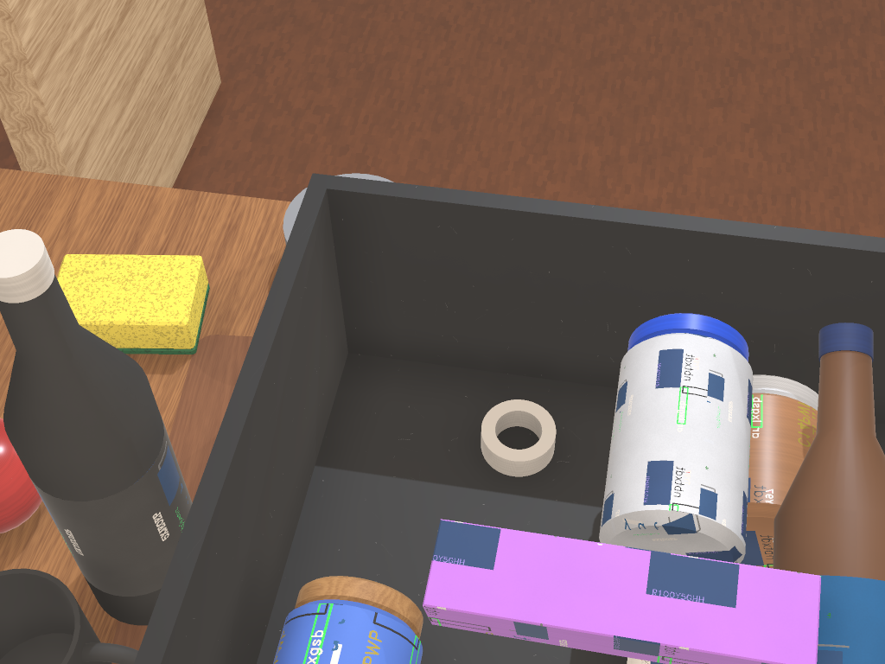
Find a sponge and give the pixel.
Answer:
[138,300]

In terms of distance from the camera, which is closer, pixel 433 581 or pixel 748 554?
pixel 433 581

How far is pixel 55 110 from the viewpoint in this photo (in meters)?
1.71

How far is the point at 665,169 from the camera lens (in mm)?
2210

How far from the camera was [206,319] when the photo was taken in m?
0.89

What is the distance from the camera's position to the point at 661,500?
0.62 meters

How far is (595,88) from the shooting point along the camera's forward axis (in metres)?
2.36

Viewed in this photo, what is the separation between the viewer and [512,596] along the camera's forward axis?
0.58 m

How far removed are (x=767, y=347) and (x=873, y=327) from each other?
6.8 cm

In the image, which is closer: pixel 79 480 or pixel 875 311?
pixel 79 480

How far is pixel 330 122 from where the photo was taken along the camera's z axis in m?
2.31

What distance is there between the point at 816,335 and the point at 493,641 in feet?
0.94

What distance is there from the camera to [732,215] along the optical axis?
2.13 meters

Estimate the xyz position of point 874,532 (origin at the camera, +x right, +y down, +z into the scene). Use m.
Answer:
(0.223, 0.103, 0.603)

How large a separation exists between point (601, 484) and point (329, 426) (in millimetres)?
193

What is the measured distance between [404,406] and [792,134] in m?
1.66

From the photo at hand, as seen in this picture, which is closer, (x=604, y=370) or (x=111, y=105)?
(x=604, y=370)

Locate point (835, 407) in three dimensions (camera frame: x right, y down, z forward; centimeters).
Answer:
(22.0, 4.2, 65.5)
